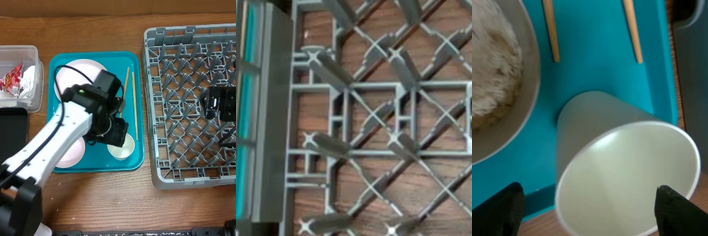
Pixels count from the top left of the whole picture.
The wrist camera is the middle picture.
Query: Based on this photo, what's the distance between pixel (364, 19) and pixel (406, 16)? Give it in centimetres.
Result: Around 4.4 cm.
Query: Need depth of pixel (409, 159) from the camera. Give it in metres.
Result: Around 0.344 m.
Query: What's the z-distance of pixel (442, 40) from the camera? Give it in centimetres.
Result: Around 35.2 cm.
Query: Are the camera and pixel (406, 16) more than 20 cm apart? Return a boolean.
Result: True
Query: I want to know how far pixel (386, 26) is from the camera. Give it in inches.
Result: Around 14.7 in.
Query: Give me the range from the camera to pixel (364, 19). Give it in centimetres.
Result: Around 38.0 cm.
